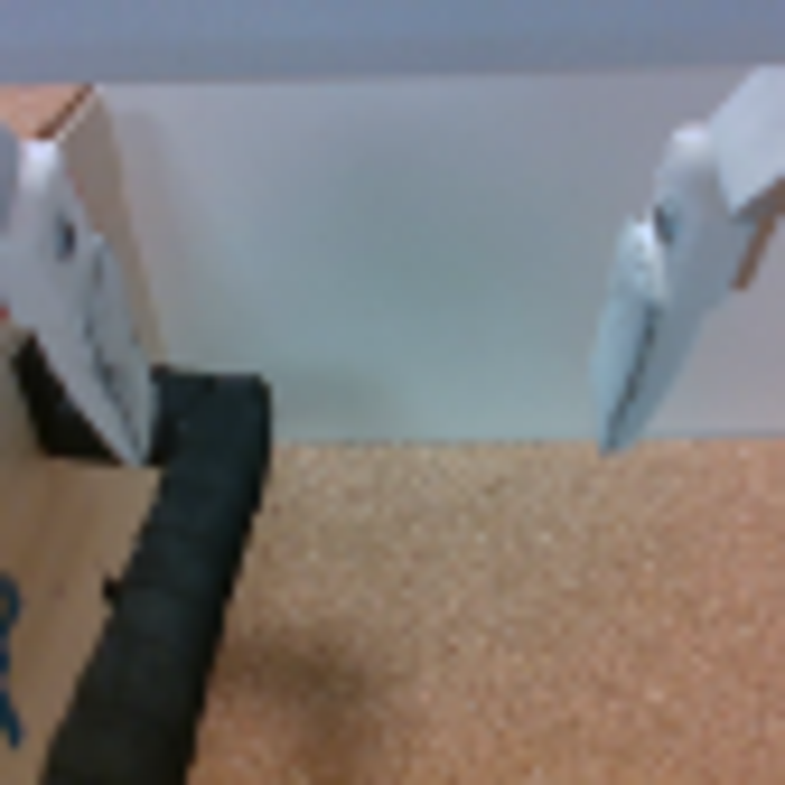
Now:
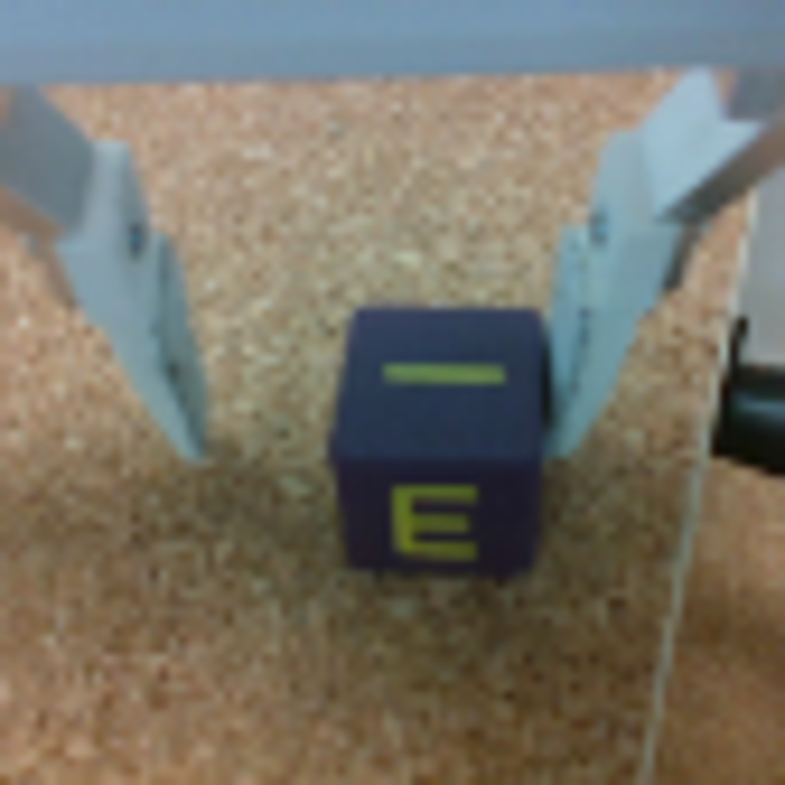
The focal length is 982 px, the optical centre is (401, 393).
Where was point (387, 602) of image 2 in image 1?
out of view
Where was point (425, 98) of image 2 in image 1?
out of view
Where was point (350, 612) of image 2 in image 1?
out of view
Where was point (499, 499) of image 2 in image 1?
out of view
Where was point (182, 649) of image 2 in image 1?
out of view
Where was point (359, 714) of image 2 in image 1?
out of view
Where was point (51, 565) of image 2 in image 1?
out of view
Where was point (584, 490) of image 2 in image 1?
out of view
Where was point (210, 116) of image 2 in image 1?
out of view
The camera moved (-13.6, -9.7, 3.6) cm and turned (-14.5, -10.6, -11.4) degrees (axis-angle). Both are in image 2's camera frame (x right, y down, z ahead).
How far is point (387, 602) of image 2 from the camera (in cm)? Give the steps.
Same point in image 1: out of view, so can't triangulate
Depth ≈ 17.9 cm
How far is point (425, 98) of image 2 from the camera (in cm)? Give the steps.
Same point in image 1: out of view, so can't triangulate
Depth ≈ 28.5 cm
